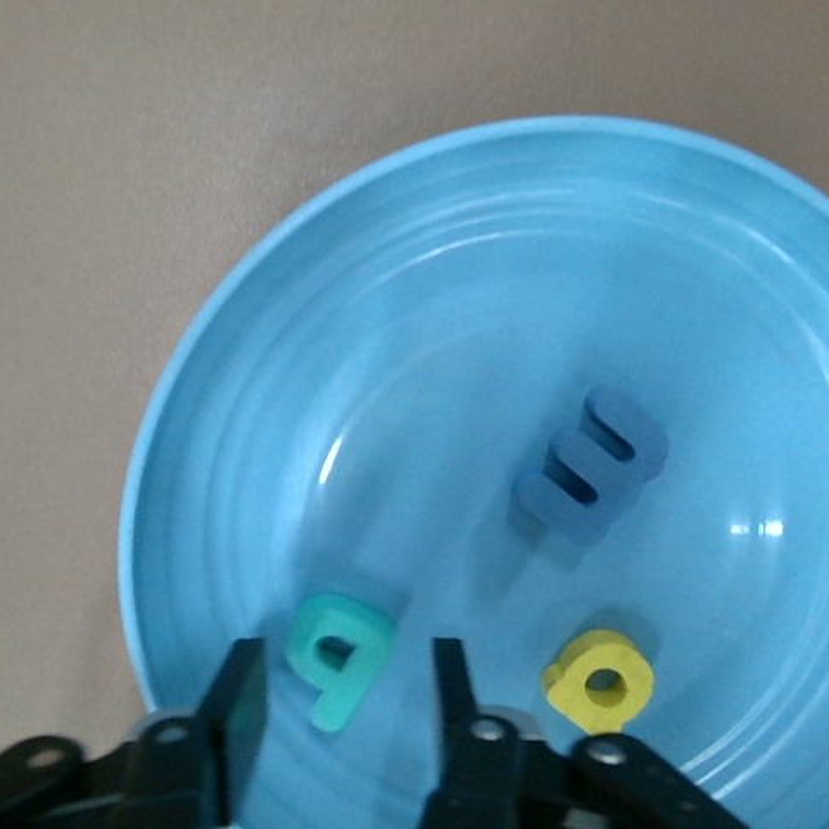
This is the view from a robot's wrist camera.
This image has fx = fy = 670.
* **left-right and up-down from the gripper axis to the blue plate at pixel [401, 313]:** right 1 inch; up 3 inches
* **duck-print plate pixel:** not found
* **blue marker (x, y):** can't see any blue marker
